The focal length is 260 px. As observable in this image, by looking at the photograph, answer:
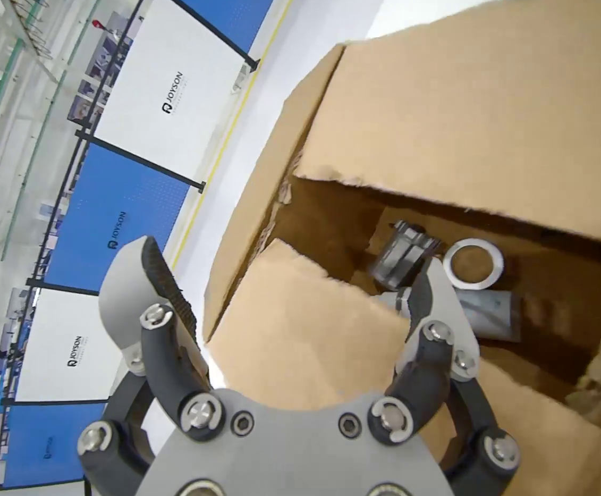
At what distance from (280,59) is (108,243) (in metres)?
2.467

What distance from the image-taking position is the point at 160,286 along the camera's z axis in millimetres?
92

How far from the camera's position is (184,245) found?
2617 mm

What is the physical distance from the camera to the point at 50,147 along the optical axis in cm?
307.9

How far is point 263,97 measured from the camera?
2.335m

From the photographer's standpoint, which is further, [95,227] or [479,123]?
[95,227]

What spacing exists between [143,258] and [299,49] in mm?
2649

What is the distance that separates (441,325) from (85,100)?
15.742 feet

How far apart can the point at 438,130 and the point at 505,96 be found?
0.107 ft

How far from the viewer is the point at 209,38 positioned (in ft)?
7.871

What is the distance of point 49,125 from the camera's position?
304.6 centimetres

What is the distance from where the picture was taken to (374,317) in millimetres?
140

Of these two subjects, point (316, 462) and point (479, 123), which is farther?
point (479, 123)

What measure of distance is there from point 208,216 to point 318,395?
8.070ft

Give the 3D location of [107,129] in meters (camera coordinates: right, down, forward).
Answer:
(-1.737, -1.065, 2.143)

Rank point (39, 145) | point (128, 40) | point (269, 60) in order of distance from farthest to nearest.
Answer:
point (39, 145), point (269, 60), point (128, 40)

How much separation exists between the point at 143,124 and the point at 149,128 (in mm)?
58

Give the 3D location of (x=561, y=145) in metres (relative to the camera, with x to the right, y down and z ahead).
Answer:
(0.107, -0.042, 0.098)

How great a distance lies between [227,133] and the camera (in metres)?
2.683

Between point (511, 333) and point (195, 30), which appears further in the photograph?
point (195, 30)

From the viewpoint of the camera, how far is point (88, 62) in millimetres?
3152

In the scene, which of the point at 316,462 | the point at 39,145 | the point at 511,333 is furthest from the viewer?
the point at 39,145

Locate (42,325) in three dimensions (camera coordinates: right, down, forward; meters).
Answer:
(-2.586, 0.773, 2.320)
